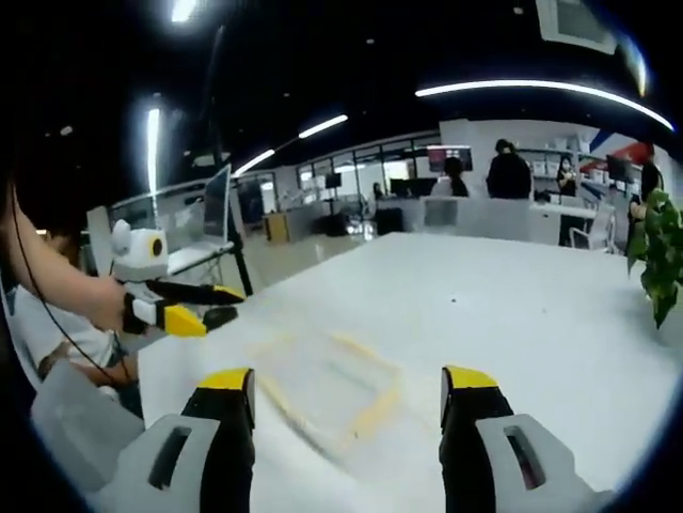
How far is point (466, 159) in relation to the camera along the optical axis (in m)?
2.554

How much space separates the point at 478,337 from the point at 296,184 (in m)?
6.050

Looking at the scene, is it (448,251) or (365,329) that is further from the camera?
(448,251)

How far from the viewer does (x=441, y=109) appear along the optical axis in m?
4.064

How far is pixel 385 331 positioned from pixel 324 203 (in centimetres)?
518.9

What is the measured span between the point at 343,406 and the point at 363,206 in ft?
17.593

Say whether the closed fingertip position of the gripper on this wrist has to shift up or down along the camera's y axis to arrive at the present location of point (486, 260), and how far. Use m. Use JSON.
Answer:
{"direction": "up", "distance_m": 0.066}

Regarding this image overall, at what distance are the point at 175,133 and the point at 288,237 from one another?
10.951 ft

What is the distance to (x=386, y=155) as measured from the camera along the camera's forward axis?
5.276m

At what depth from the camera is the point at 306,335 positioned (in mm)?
415

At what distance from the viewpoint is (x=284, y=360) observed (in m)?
0.347

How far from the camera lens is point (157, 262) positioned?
22.1cm

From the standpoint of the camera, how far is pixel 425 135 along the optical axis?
4.667m

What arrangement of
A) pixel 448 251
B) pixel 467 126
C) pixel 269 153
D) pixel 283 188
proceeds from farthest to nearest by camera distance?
pixel 283 188, pixel 269 153, pixel 467 126, pixel 448 251

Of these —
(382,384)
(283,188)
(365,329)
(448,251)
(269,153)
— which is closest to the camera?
(382,384)

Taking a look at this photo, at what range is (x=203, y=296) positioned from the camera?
0.909 feet

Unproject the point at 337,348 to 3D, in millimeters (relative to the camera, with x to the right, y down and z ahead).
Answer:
(-13, 145, 365)

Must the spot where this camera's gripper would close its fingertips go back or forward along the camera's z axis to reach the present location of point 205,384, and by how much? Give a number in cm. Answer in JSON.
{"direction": "back", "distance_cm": 5.3}

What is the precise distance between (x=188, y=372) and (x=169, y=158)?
203.22 inches

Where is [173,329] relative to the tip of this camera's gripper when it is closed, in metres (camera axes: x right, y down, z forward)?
(-0.170, 0.006, 0.030)

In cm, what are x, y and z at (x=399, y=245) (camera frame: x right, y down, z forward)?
(23.1, -7.7, 93.9)

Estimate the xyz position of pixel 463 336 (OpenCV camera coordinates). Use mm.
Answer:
(203, 124, 336)

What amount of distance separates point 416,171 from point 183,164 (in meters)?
5.655

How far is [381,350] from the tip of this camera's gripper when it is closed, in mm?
240

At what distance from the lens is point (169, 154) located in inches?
124.28

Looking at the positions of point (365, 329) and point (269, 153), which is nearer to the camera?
point (365, 329)
